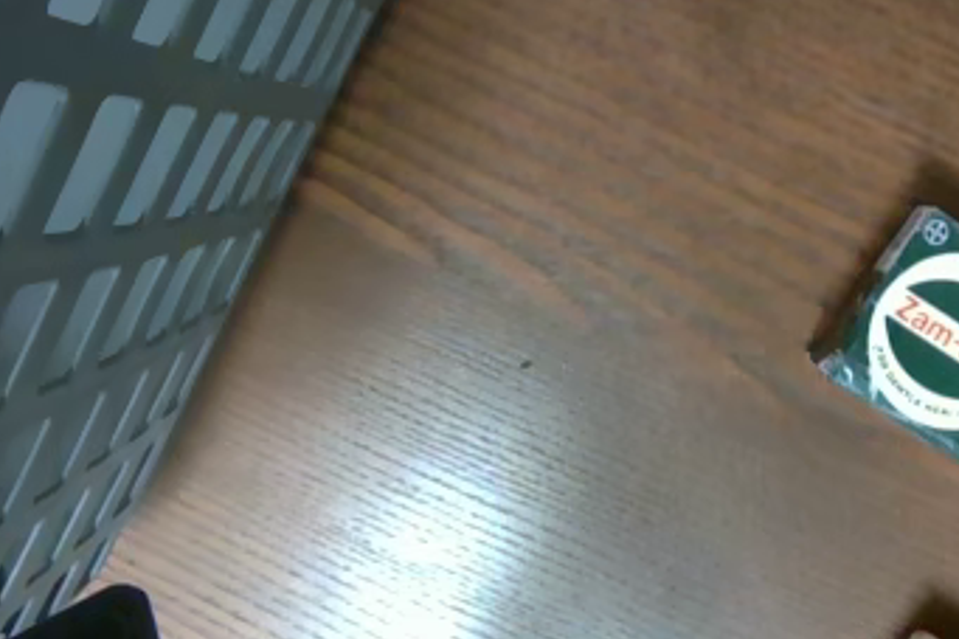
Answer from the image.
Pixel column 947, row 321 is 0.026 meters above the tabletop.
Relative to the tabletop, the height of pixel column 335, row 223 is 0.000 meters.
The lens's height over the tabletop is 0.318 meters.
